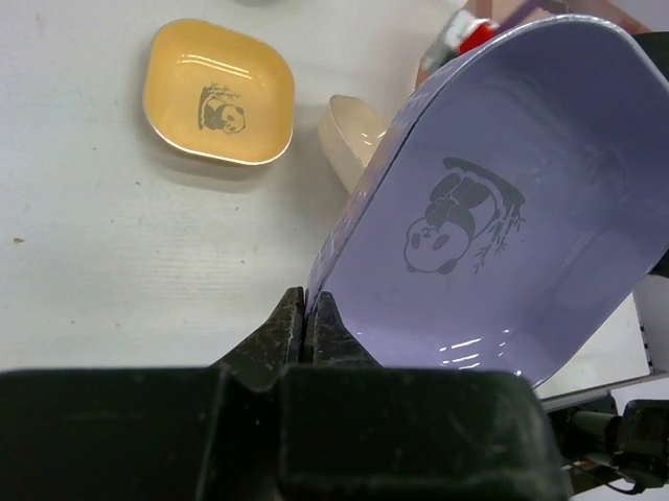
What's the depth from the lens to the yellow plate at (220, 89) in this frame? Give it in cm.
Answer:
43.3 centimetres
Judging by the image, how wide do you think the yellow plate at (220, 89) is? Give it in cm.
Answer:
14.2 centimetres
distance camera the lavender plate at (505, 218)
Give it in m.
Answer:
0.174 metres
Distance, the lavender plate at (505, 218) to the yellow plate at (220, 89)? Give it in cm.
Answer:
35.9 centimetres
